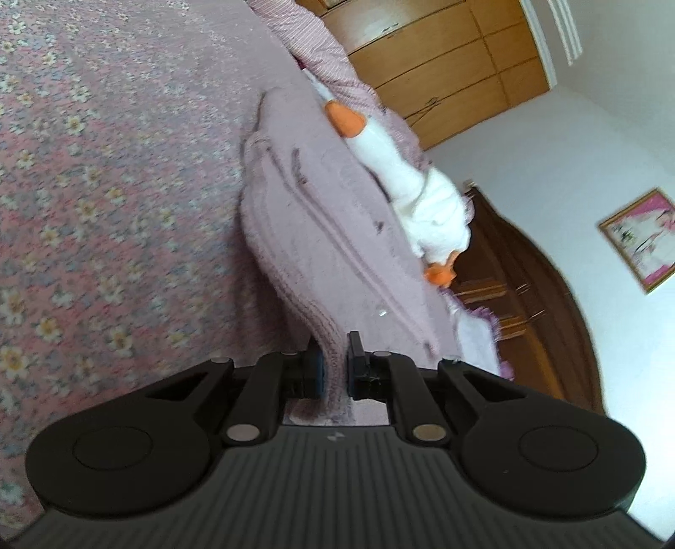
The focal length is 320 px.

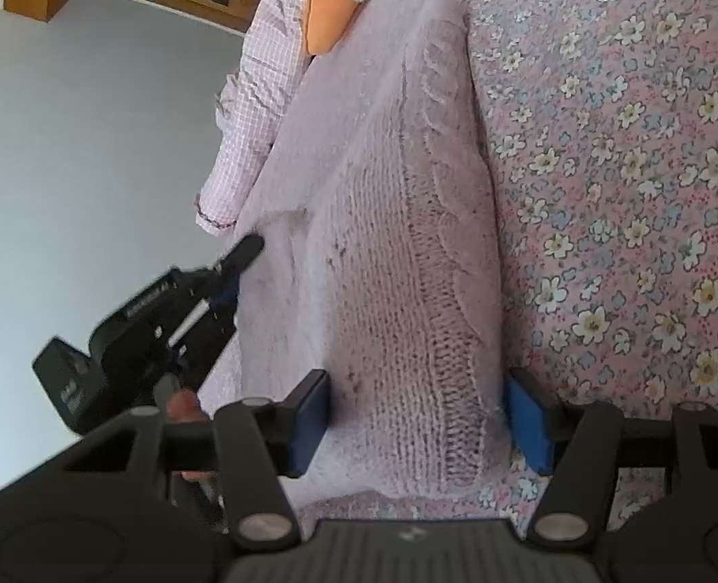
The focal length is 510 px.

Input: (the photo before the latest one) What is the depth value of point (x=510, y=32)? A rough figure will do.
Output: Along the camera's viewing axis, point (x=510, y=32) is 2.01m out.
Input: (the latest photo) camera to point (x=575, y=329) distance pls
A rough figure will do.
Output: The depth at point (x=575, y=329) is 0.14m.
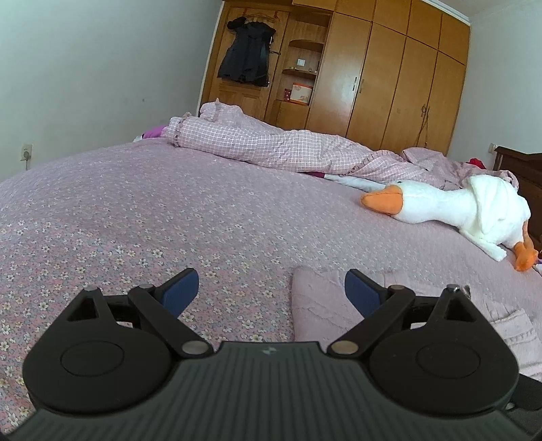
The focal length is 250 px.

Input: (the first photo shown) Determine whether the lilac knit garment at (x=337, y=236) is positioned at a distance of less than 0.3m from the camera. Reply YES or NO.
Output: NO.
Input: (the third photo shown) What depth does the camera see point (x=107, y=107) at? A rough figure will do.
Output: Point (x=107, y=107) appears at a camera distance of 1.58m.
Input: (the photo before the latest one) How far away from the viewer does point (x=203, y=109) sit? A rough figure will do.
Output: Point (x=203, y=109) is at a depth of 2.80m.
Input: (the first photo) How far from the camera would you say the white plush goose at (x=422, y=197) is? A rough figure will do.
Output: Relative to the camera, the white plush goose at (x=422, y=197) sits at a depth of 1.02m.
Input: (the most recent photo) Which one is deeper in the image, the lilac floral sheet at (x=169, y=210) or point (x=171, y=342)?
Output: Given point (x=171, y=342) and the lilac floral sheet at (x=169, y=210), the farther one from the lens is the lilac floral sheet at (x=169, y=210).
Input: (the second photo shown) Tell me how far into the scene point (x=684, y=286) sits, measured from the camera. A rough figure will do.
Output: From where the picture was taken, point (x=684, y=286) is about 0.11m away.
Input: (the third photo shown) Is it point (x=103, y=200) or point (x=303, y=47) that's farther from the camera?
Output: Given point (x=103, y=200) and point (x=303, y=47), the farther one from the lens is point (x=303, y=47).
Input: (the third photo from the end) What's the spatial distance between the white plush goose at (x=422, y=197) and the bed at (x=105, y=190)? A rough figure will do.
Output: distance from the white plush goose at (x=422, y=197) to the bed at (x=105, y=190) is roughly 1.00m
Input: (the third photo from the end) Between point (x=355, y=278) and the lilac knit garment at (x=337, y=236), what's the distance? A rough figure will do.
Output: From point (x=355, y=278) to the lilac knit garment at (x=337, y=236) it is 0.05m.
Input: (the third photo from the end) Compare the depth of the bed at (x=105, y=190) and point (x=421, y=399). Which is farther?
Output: Measured from the camera, the farther of the bed at (x=105, y=190) and point (x=421, y=399) is the bed at (x=105, y=190).
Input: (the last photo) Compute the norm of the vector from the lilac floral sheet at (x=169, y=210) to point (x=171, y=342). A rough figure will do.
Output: The 3D distance between the lilac floral sheet at (x=169, y=210) and point (x=171, y=342) comes to 0.38m.
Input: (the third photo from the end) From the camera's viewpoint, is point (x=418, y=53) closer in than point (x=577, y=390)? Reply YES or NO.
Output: NO.
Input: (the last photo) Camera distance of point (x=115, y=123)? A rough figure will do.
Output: Looking through the camera, point (x=115, y=123) is about 1.75m away.
